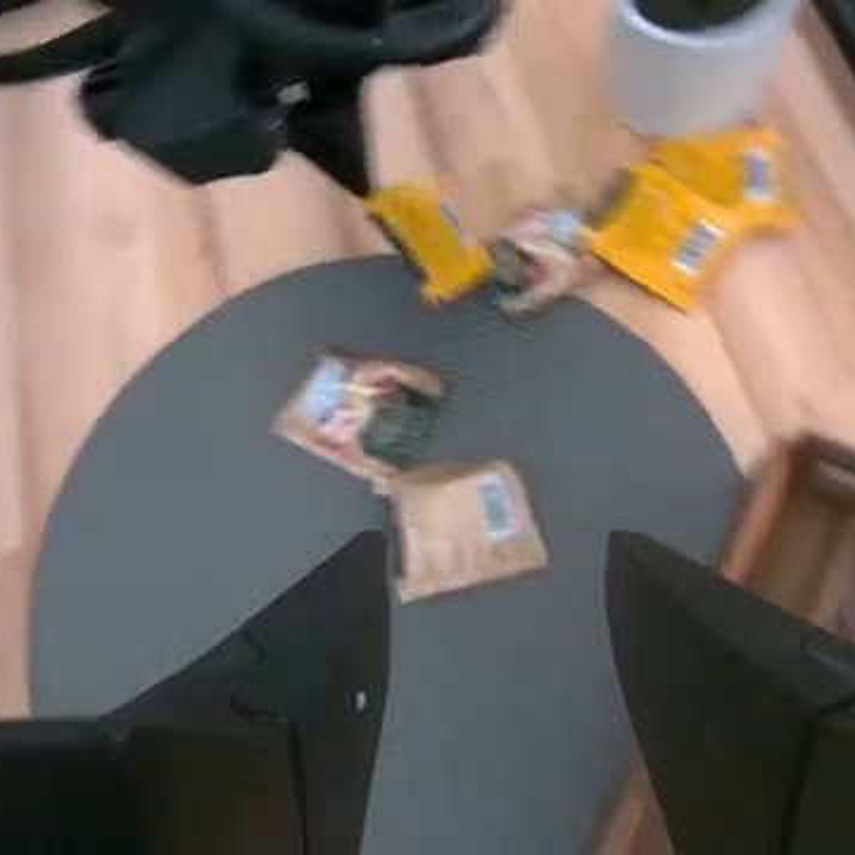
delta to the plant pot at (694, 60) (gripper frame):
Right by 0.122 metres, then up by 0.096 metres, then forward by 0.334 metres.
